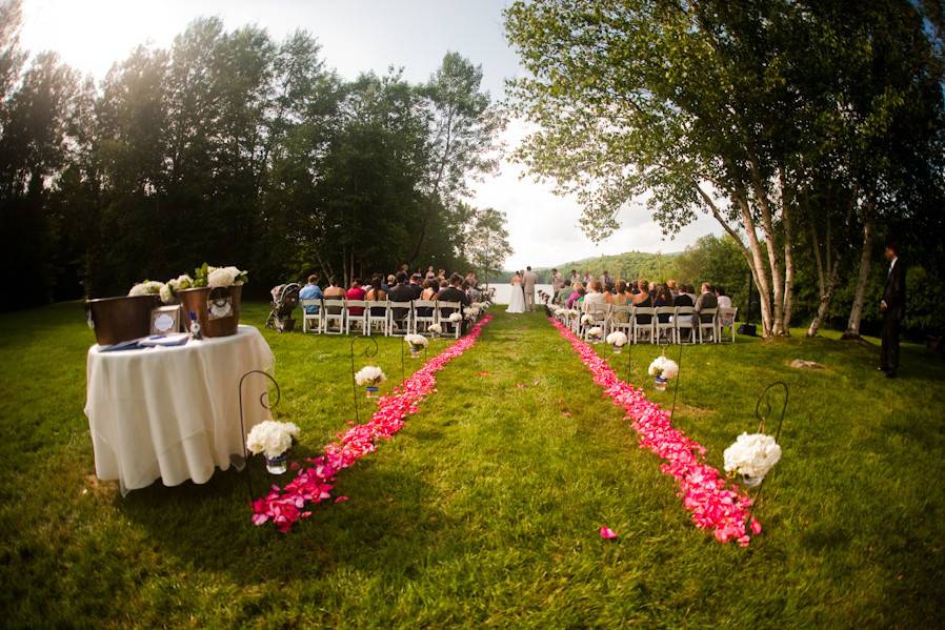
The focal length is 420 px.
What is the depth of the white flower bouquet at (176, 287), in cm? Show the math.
Endpoints: (161, 300), (189, 275)
Real size ≈ 32.6 cm
Size in pixels = √((189 - 161)² + (300 - 275)²) = 38 px
Depth = focal length × real size / size in pixels = 420 × 32.6 / 38 = 360.3 cm
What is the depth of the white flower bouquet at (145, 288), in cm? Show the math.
Endpoints: (130, 288), (162, 288)
Real size ≈ 28.6 cm
Size in pixels = 162 - 130 = 32 px
Depth = focal length × real size / size in pixels = 420 × 28.6 / 32 = 375.4 cm
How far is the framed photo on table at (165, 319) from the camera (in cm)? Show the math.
Endpoints: (166, 305), (166, 334)
Real size ≈ 25.1 cm
Size in pixels = 334 - 305 = 29 px
Depth = focal length × real size / size in pixels = 420 × 25.1 / 29 = 363.5 cm
